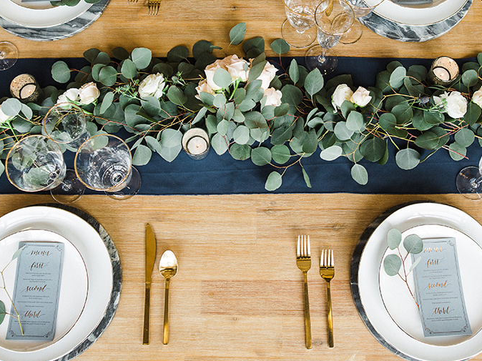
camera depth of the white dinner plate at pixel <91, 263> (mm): 819
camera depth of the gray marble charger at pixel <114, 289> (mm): 811
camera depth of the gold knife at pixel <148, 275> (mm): 814
